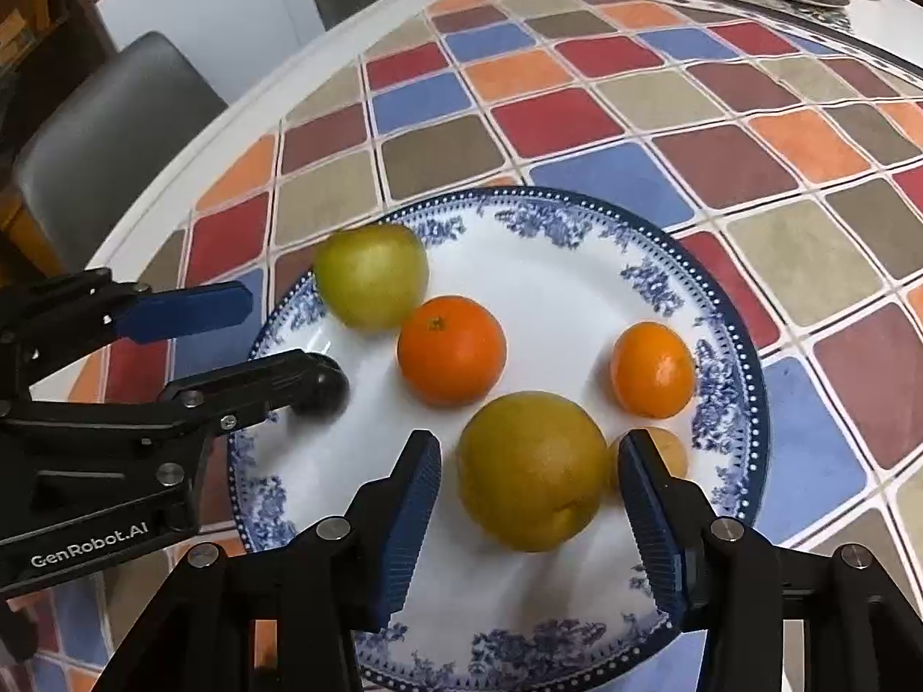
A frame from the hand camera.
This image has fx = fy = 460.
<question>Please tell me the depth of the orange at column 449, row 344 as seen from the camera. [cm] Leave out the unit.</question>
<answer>15.7</answer>
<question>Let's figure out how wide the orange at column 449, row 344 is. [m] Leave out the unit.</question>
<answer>0.040</answer>
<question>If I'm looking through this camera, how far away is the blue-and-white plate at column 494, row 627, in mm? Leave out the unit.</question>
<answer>126</answer>
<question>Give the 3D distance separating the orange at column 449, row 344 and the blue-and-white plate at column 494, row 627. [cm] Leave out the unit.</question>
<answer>9.8</answer>
